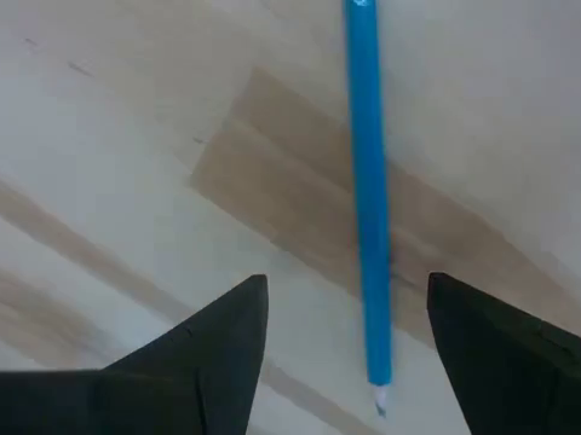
point (36, 311) to the blue pencil located at (368, 181) straight line	11.9 cm.
point (68, 250) → point (323, 214) length	8.2 cm.
the blue pencil located at (368, 181) depth	10.3 cm.
farther object (point (208, 354) | point (68, 250))	Point (68, 250).
nearer to lens (point (182, 317) / point (347, 122))	Point (347, 122).
point (205, 394) distance to camera	6.2 cm.
which farther point (36, 311) or point (323, 214)	Point (36, 311).
